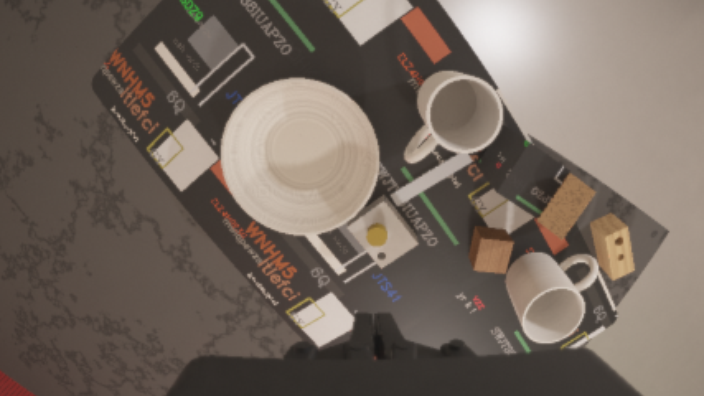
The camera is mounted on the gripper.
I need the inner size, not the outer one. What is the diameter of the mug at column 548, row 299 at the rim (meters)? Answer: 0.070
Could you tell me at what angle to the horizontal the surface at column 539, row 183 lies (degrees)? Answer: 0
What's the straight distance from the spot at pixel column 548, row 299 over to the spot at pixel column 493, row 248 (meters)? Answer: 0.124
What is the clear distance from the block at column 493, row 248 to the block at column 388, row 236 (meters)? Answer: 0.066
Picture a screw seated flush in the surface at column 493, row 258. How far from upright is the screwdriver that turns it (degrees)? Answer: 0
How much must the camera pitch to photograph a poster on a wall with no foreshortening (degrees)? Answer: 71
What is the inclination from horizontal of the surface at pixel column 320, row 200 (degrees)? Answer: 39
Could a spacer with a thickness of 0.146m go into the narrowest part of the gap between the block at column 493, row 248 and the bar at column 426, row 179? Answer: no
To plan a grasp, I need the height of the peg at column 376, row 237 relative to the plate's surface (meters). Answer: 0.014
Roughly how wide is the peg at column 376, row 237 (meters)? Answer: 0.023
